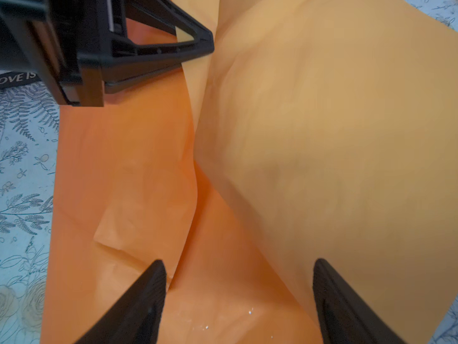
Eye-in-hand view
Measured along the approach axis, the fingertips are short of the long black ribbon seen at [11, 78] by 206 mm.
Lining up the fingers on the long black ribbon seen at [11, 78] means moving them 272 mm left and 46 mm up.
